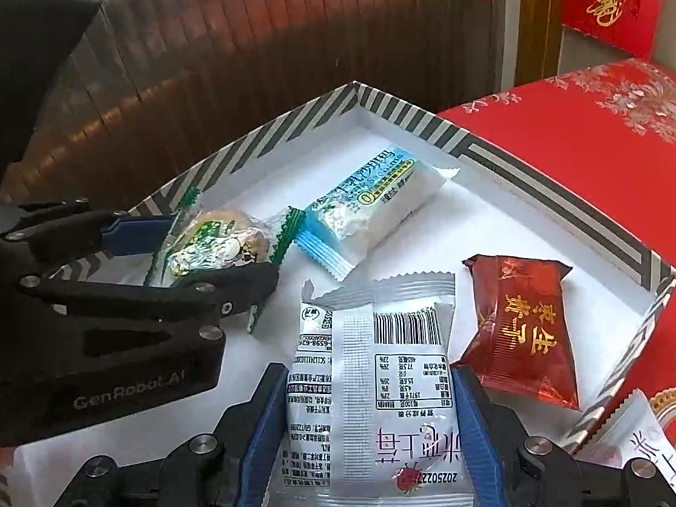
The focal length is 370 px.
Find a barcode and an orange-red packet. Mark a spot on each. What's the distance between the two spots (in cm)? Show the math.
Barcode: at (391, 328), depth: about 11.8 cm
Orange-red packet: at (519, 350), depth: about 12.3 cm
Difference in the image plane: about 4.7 cm
Depth difference = 12.3 - 11.8 = 0.5 cm
Straight-line distance = sqrt(difference in the image plane^2 + depth difference^2) = sqrt(4.7^2 + 0.5^2) = 4.7 cm
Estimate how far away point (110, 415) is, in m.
0.07
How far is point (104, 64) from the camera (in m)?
0.23
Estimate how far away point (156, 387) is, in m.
0.08
